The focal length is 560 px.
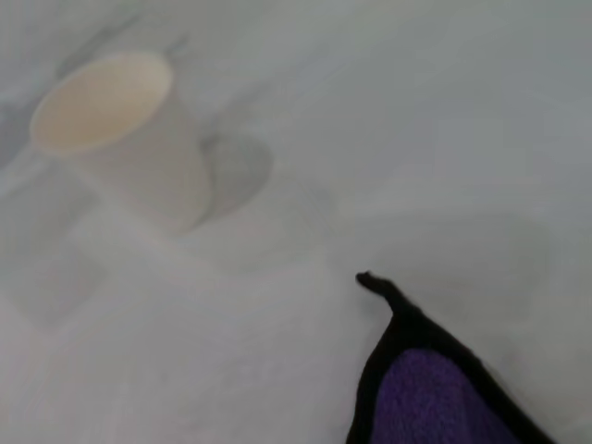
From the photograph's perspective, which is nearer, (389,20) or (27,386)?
(27,386)

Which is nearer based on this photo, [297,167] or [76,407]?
[76,407]

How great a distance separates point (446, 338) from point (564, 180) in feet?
0.359

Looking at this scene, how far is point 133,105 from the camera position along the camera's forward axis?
0.290 meters

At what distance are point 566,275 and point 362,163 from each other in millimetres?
126

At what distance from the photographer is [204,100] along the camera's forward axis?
0.403 metres

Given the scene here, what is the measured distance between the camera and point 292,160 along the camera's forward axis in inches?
13.58

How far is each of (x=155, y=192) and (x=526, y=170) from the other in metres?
0.196

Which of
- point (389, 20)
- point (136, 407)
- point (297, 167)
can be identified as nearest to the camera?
point (136, 407)

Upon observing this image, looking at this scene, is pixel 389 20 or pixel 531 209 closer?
pixel 531 209

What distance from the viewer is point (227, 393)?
0.263 metres

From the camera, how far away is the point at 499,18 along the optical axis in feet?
1.242

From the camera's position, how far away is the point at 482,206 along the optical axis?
0.956 ft

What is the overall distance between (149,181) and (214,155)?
3.40 inches

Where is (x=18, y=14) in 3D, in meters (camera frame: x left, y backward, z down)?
(0.280, -0.559, -0.207)

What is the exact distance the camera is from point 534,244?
0.271 m

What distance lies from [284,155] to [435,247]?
0.116 m

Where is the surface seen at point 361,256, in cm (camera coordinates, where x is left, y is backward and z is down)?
(-3.1, -29.0, 1.7)

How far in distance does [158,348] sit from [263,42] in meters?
0.251

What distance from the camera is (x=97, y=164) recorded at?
0.254 metres

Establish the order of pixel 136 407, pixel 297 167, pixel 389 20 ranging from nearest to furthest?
pixel 136 407
pixel 297 167
pixel 389 20

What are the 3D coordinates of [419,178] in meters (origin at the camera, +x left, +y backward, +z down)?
(-0.065, -0.312, -0.025)

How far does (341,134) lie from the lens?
348mm
